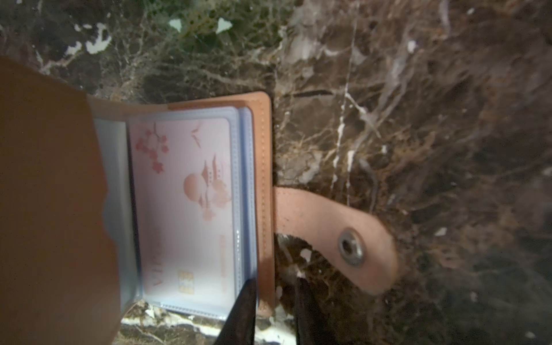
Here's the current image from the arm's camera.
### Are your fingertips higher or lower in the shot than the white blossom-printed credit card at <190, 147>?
lower

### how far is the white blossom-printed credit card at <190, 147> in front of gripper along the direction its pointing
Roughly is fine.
3 cm

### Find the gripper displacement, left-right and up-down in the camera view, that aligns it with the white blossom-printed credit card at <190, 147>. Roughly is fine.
4 cm to the left; 6 cm up

